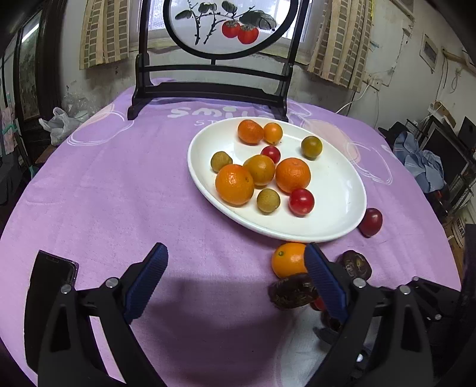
Input: What's the camera's distance to the white plate near 336,186?
(A) 10.1in (B) 18.4in
Output: (A) 10.1in
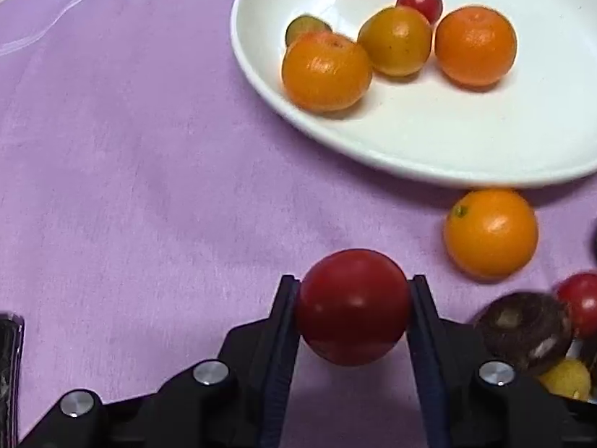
Input: What's the camera's distance to the orange near 492,228?
(A) 3.1in (B) 6.3in (C) 0.7in (D) 1.5in
Output: (B) 6.3in
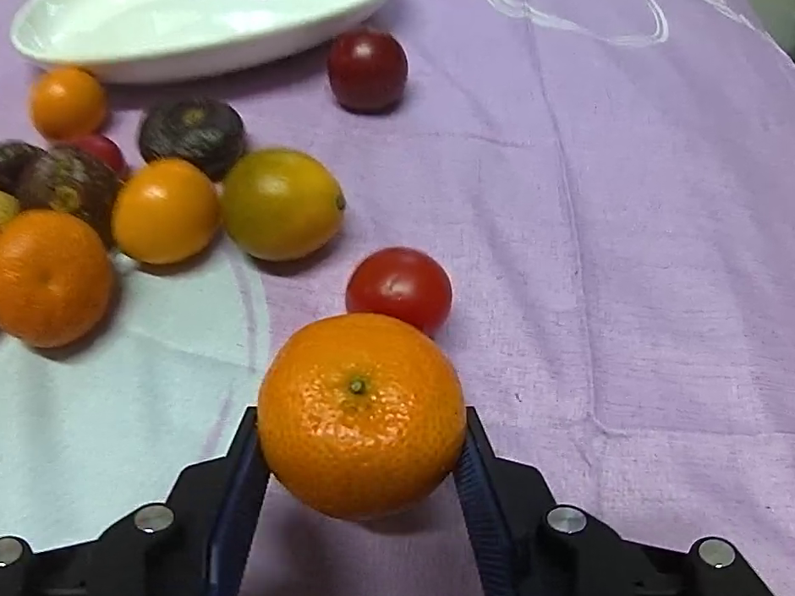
Input: What's the camera's distance to the red tomato near 403,282?
(A) 17.0in (B) 9.8in (C) 5.6in
Output: (C) 5.6in
